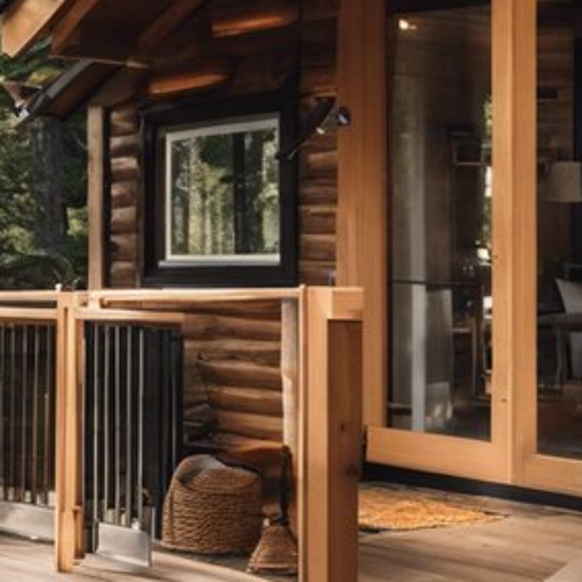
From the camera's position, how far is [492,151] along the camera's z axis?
6.64m

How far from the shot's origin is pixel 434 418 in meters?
7.02

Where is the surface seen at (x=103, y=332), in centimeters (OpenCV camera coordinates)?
(-68, 15, 534)

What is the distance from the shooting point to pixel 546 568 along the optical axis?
5.32 metres

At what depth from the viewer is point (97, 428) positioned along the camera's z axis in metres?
5.36

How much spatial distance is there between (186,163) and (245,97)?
69 cm

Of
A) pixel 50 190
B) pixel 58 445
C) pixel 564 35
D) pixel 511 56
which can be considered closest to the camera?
pixel 58 445

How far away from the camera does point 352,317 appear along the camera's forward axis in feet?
13.9

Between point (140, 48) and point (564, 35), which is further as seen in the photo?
point (564, 35)

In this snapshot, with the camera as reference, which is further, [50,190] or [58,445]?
[50,190]

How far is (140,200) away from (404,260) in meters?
2.16

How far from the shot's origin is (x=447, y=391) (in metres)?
6.96

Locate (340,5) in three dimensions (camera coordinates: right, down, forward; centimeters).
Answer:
(25, -144, 731)

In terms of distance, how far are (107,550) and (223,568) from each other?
0.45 m

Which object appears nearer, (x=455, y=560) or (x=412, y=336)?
(x=455, y=560)

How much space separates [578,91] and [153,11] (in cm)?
339

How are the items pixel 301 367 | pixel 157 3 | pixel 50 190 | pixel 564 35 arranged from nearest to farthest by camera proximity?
pixel 301 367
pixel 157 3
pixel 564 35
pixel 50 190

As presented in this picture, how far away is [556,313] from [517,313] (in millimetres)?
953

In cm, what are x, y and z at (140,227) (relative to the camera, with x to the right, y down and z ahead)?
(-90, -38, 874)

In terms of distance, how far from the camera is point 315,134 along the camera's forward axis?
24.9 ft

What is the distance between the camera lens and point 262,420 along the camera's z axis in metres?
8.13

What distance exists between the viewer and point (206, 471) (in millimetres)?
5785

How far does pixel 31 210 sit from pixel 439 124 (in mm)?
9716
